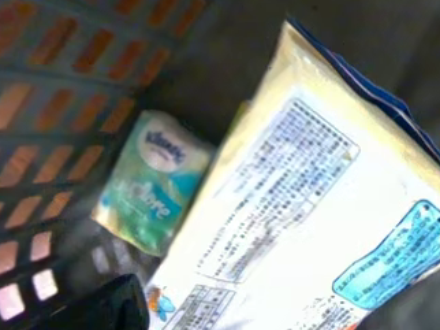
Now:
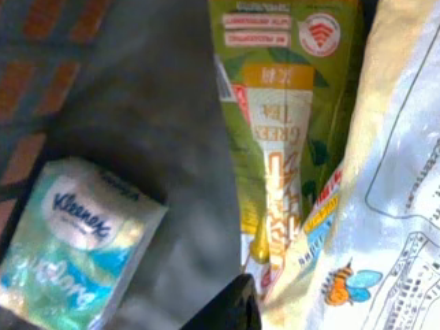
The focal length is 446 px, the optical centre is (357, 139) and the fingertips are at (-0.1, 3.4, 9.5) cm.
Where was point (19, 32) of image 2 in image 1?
[145, 21]
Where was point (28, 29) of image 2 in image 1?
[150, 20]
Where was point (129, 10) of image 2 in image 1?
[206, 22]
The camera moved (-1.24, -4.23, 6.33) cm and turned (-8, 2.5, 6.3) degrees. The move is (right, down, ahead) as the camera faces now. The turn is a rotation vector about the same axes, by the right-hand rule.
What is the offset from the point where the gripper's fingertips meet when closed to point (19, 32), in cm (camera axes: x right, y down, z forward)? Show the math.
Match in image 1: (145, 21)
Lens distortion: small
With the camera's turn undone = (145, 21) rotated by (8, -2.5, -6.3) degrees = (94, -25)
Disparity in x = 94 - 19 = 75 px
Pixels from centre = 94 - 357 = -263 px
Depth = (focal length * move right - pixels from centre * move ahead) / disparity = (446 * (-1.24) - (-263) * 6.33) / 75 = (-553.04 - (-1664.79)) / 75 = 1111.75 / 75 = 14.8 cm
Right of the camera ~ -11.4 cm
Down from the camera ~ -3.6 cm
From the fingertips = (right, down, depth) - fingertips = (-11.4, -3.6, 14.8) - (-0.1, 3.4, 9.5) = (-11.3, -7.0, 5.3) cm
Between the fingers? no
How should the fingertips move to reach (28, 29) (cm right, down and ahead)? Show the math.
Match in image 1: (150, 20)
Lens distortion: small
With the camera's turn undone = (150, 20) rotated by (8, -2.5, -6.3) degrees = (99, -26)
Disparity in x = 99 - 28 = 71 px
Pixels from centre = 99 - 357 = -258 px
Depth = (focal length * move right - pixels from centre * move ahead) / disparity = (446 * (-1.24) - (-258) * 6.33) / 71 = (-553.04 - (-1633.14)) / 71 = 1080.1 / 71 = 15.2 cm
Right of the camera ~ -11.4 cm
Down from the camera ~ -3.8 cm
From the fingertips = (right, down, depth) - fingertips = (-11.4, -3.8, 15.2) - (-0.1, 3.4, 9.5) = (-11.3, -7.2, 5.7) cm
Between the fingers? no
